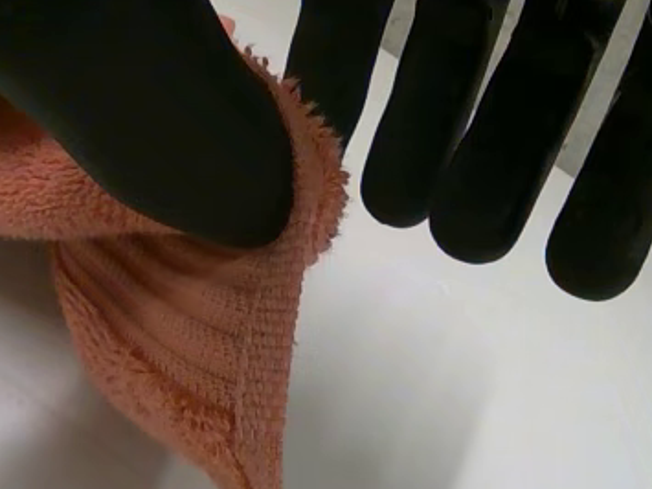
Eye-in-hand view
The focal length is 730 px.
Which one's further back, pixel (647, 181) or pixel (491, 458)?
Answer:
pixel (491, 458)
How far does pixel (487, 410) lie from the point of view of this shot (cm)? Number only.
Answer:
26.2
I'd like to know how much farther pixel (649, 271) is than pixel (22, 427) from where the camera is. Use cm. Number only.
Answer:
34.9
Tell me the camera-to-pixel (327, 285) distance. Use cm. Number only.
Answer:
27.3
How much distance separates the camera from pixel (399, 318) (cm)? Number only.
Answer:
28.1
